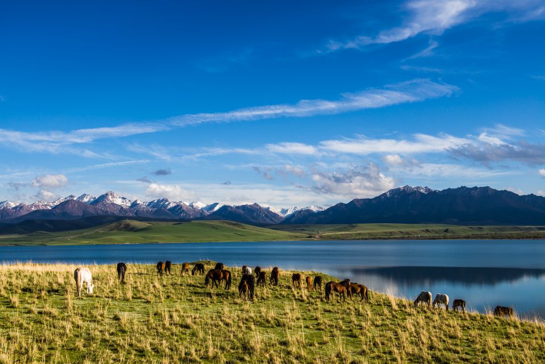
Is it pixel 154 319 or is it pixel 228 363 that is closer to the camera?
pixel 228 363

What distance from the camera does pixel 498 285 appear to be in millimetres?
48562

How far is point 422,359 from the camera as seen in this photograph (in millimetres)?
14375

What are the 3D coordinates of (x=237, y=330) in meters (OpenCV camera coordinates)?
(-1.48, 6.26, 16.86)

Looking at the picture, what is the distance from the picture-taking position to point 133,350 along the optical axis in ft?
45.0

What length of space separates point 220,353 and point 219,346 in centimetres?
74

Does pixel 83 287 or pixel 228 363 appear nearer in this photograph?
pixel 228 363

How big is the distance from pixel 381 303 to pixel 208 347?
1571 centimetres

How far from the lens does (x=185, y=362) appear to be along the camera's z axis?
13086mm

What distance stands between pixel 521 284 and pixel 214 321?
4533 cm

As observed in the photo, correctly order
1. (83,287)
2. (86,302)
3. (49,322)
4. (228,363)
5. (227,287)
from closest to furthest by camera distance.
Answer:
(228,363)
(49,322)
(86,302)
(83,287)
(227,287)

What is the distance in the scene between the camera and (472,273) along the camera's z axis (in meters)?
61.9

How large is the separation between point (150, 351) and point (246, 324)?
5280 mm

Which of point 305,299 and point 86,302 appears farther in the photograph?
point 305,299

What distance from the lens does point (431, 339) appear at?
55.5ft

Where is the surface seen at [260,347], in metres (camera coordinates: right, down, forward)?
(-0.42, 6.01, 14.45)

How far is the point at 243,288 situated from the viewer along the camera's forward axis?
2558 cm

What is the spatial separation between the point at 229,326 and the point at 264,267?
156ft

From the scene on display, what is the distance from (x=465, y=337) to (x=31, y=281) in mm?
25009

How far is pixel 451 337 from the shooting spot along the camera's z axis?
58.9ft

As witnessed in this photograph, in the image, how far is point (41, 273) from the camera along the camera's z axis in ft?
95.8

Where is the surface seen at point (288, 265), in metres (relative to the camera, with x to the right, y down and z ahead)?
(3.02, 15.57, 74.44)

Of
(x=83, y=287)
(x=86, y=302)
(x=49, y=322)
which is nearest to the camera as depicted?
(x=49, y=322)
